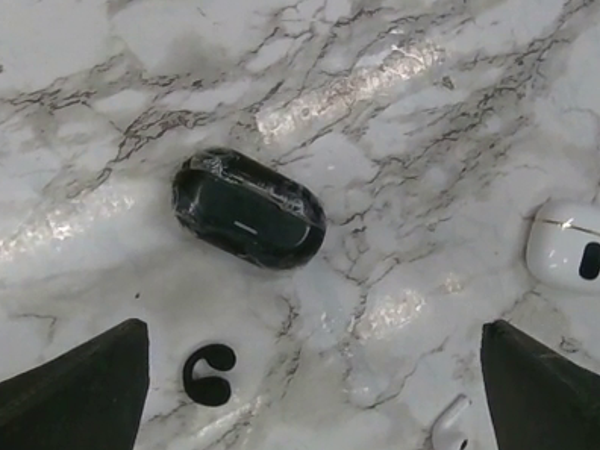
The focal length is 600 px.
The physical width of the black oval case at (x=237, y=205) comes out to 1.5 inches.
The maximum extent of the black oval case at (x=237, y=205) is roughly 2.6 inches.
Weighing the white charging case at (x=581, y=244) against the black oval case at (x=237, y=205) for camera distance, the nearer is the black oval case.
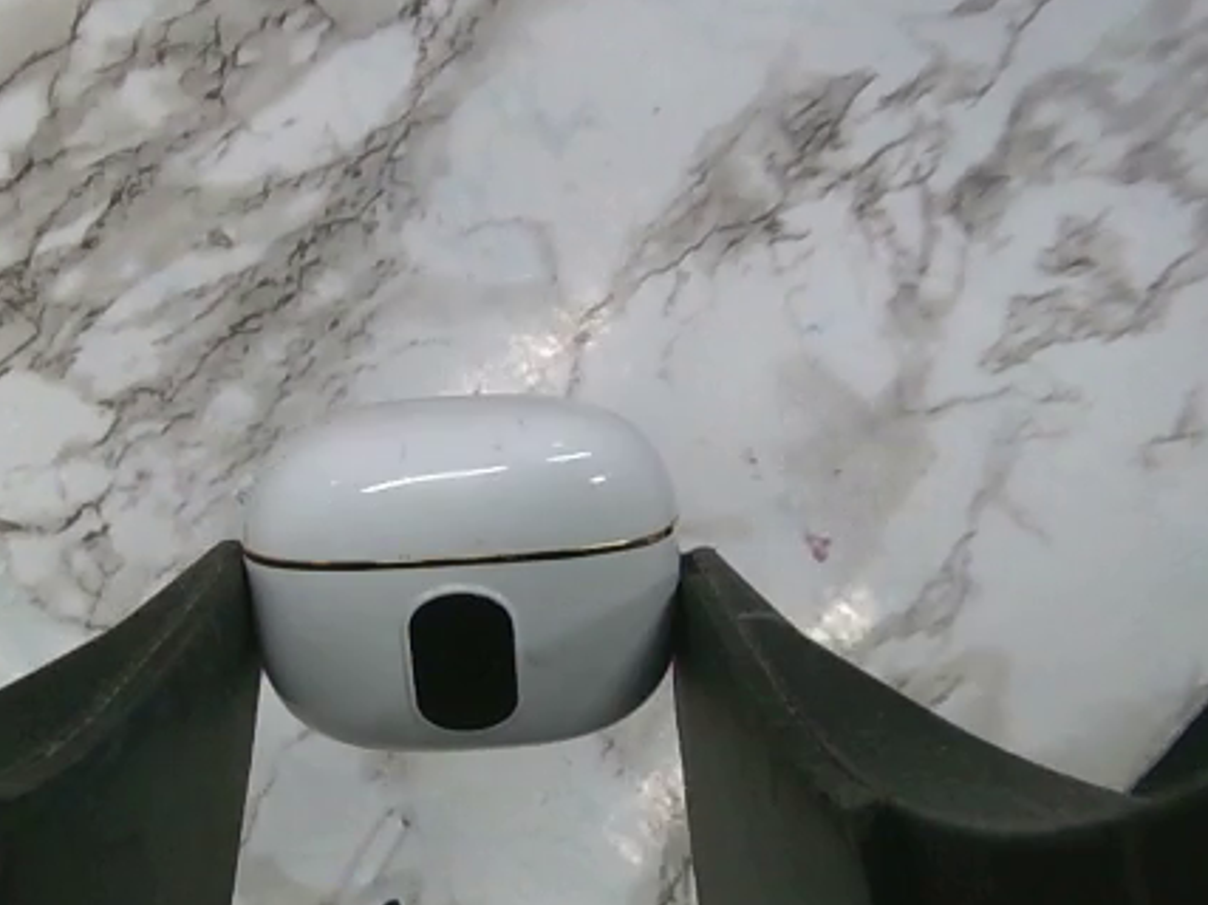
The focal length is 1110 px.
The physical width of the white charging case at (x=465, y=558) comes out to 2.0 inches.
